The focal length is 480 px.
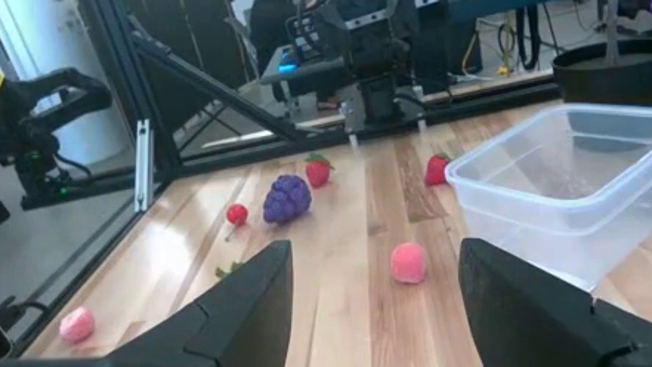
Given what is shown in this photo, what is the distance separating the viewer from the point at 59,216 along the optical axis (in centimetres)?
83.9

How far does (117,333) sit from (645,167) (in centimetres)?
43.8

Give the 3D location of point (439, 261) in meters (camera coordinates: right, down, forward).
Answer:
(0.098, 0.066, 0.412)

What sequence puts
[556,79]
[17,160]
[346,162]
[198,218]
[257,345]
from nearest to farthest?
[257,345], [556,79], [198,218], [346,162], [17,160]

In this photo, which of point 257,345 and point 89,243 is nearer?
point 257,345

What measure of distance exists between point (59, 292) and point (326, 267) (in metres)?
0.300

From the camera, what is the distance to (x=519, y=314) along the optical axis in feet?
0.255

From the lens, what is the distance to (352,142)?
73.4 cm

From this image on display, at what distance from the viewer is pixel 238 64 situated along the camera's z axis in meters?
4.792

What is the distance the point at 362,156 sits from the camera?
27.20 inches

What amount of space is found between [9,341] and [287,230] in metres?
0.275

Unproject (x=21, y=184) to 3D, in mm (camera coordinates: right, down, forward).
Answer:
(-531, 1, 842)

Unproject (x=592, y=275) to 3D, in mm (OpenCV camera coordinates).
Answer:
(184, 64, 328)

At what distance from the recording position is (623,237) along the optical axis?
33.3 centimetres

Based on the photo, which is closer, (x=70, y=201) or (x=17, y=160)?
(x=17, y=160)

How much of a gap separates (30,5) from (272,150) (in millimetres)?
3897

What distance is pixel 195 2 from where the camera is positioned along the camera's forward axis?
171.24 inches

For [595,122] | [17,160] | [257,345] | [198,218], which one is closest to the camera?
[257,345]

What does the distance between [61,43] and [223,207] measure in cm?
391.9

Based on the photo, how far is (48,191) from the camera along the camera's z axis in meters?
0.827

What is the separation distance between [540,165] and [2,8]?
439.4 centimetres

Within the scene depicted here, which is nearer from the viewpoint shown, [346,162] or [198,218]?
[198,218]

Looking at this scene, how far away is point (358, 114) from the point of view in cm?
78.5
